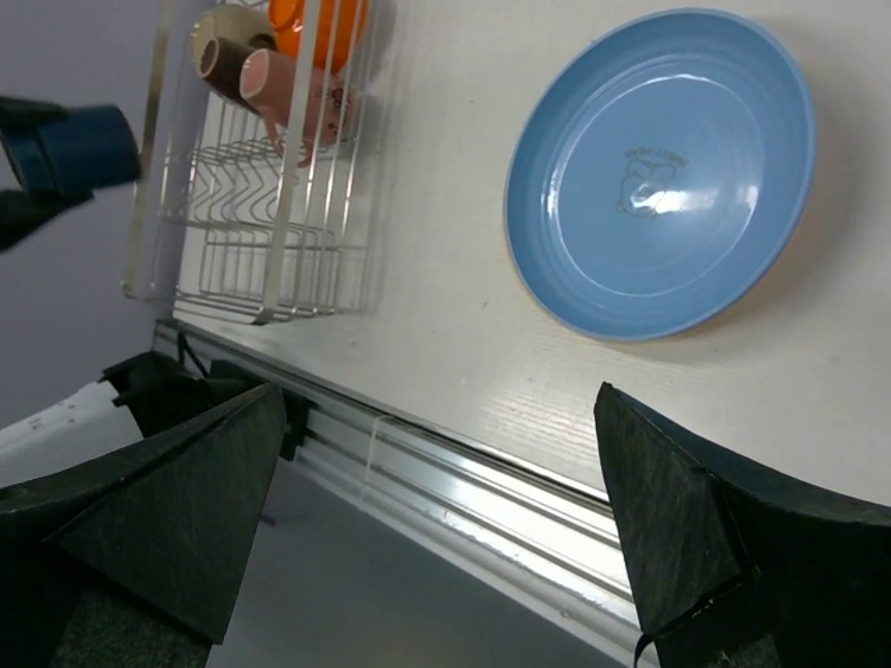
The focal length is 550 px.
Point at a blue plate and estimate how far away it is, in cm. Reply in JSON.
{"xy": [660, 180], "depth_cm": 34.2}
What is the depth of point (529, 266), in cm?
39.1
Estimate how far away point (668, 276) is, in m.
0.335
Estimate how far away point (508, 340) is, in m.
0.432
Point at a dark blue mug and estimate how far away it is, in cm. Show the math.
Pixel: (78, 153)
Opposite edges: (62, 120), (80, 193)
Apparent span = sqrt((80 - 62)^2 + (193 - 120)^2) = 75 px
Physical span: about 5.1 cm
Depth = focal length * physical span / apparent span = 550 * 5.1 / 75 = 37.4 cm
